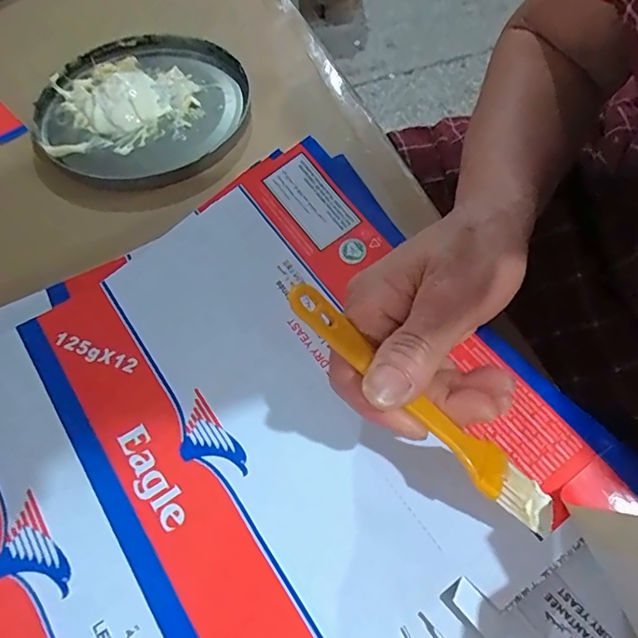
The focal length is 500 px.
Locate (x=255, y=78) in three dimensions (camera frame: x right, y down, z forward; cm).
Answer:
(-5.2, -19.5, 40.3)

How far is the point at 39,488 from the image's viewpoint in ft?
0.768

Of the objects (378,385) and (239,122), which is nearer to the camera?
(378,385)

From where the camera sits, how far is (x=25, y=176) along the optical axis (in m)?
0.372

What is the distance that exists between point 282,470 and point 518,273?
14.0 cm

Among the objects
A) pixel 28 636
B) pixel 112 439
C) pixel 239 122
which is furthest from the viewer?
pixel 239 122

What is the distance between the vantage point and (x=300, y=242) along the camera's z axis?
0.287 m

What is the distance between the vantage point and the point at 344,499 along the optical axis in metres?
0.233

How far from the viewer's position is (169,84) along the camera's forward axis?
41.1 centimetres

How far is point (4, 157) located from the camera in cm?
37.4

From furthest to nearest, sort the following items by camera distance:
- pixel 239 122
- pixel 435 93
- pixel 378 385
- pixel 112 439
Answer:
pixel 435 93
pixel 239 122
pixel 112 439
pixel 378 385

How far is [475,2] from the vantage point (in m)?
1.778

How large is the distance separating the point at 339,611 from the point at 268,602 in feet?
0.101

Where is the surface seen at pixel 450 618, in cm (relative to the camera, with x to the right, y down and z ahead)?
(5.5, 12.4, 20.6)

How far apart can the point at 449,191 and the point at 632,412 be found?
218mm

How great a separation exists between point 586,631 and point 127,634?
0.614 feet

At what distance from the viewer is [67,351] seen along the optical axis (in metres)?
0.272

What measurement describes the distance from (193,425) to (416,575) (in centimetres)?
12.6

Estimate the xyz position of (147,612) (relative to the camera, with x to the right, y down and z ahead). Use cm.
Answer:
(-7.2, 12.3, 20.9)

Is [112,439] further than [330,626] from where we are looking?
Yes

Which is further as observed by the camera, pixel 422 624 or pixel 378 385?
pixel 422 624

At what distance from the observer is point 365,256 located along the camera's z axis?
0.919 feet

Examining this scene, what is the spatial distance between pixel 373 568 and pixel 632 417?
253 mm
